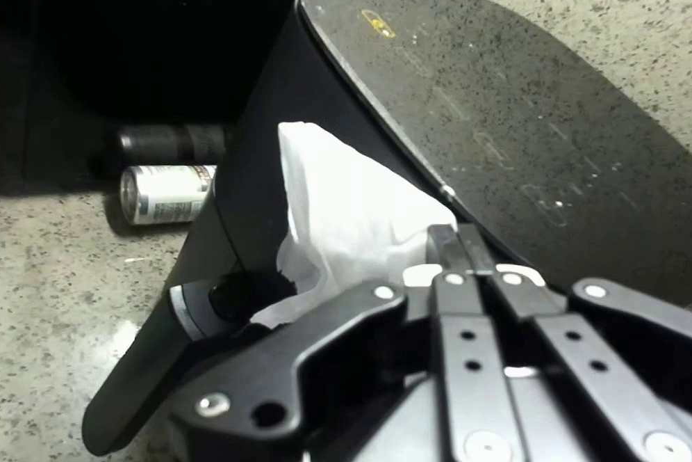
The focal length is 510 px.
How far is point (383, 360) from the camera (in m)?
0.117
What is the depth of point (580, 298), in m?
0.112
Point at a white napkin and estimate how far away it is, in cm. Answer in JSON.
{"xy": [363, 216], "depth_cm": 16.9}
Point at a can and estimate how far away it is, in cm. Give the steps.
Location: (162, 193)
Opposite edges: (167, 166), (168, 223)
Span in the image = √((168 − 167)² + (223 − 166)²) = 57 px
Actual span ≈ 5.2 cm
Distance from the camera = focal length × actual span ÷ span in the image = 510 × 5.2 ÷ 57 = 46.5 cm
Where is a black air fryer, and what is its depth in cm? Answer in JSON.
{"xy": [409, 64], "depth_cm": 25.4}
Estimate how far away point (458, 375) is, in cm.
8.3
